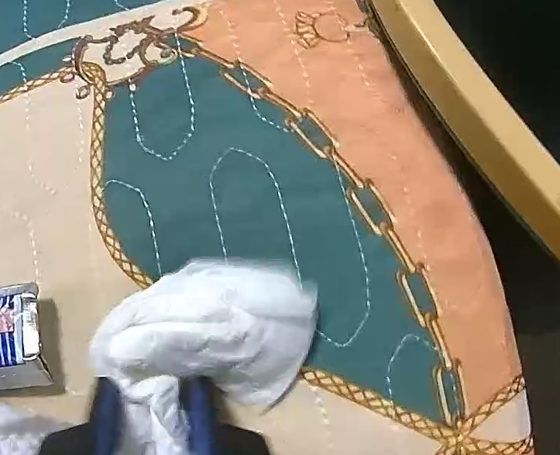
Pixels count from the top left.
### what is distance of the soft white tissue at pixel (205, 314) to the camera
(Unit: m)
It's 0.109 metres away.

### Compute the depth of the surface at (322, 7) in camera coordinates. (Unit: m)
The camera is 0.159 metres from the surface at (322, 7).

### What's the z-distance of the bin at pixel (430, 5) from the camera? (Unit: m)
The depth is 0.127 metres.

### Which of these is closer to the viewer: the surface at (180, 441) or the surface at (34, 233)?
That would be the surface at (180, 441).

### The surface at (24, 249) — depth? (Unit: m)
Somewhere near 0.131 metres.

